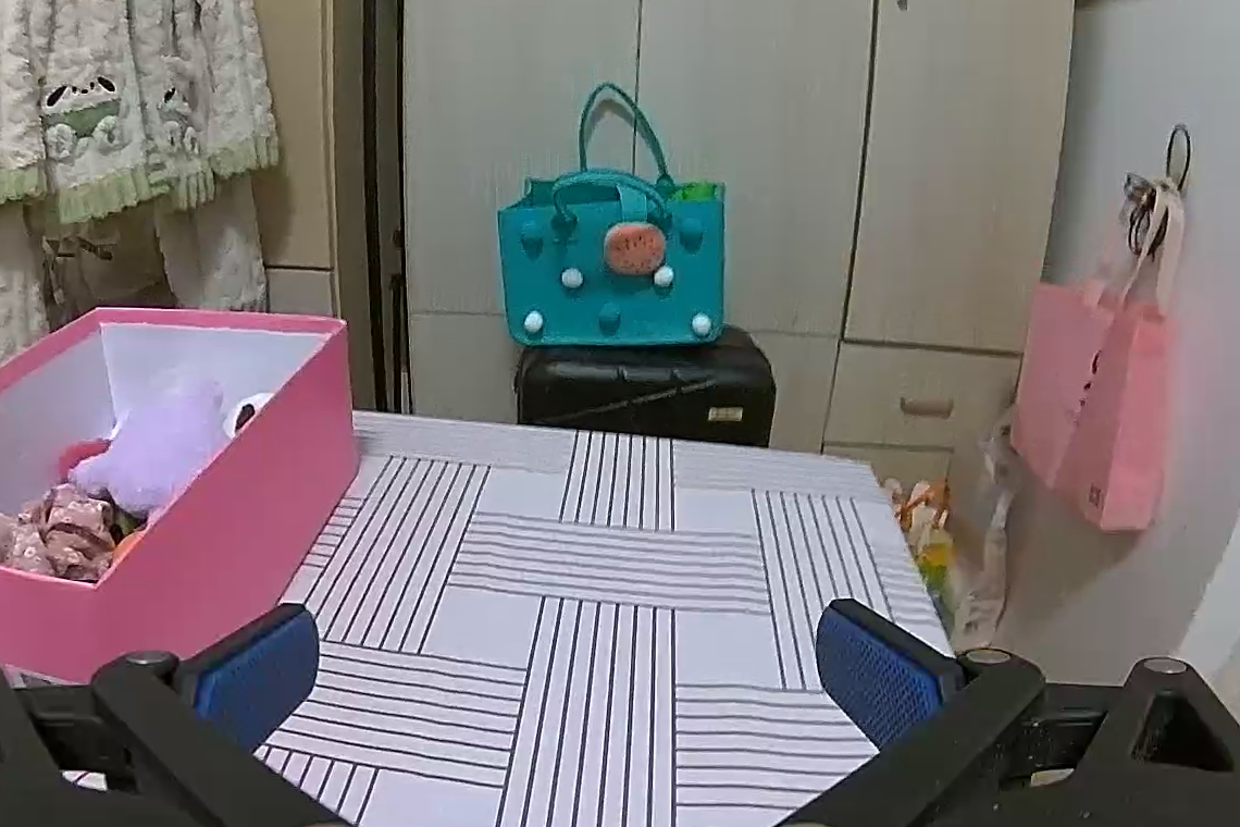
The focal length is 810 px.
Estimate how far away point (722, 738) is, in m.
0.346
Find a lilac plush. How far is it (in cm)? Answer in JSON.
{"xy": [164, 437], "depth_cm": 40.5}
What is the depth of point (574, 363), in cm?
108.7
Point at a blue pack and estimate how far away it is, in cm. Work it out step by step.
Position in the image: (606, 256)
Opposite edges: (498, 214), (723, 214)
Span in pixels = 723 − 498 = 225 px
Physical span ≈ 29.3 cm
Depth = focal length × physical span / span in pixels = 810 × 29.3 / 225 = 105.5 cm
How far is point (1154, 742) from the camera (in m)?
0.073
